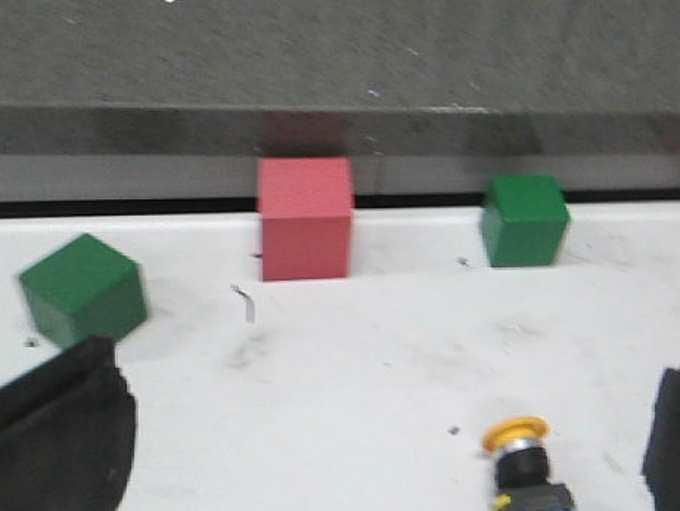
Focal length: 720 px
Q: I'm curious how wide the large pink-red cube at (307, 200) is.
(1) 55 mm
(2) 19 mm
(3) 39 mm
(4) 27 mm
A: 1
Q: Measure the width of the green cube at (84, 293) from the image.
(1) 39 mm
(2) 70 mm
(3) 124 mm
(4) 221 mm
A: 2
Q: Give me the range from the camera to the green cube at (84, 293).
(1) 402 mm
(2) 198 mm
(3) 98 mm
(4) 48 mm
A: 1
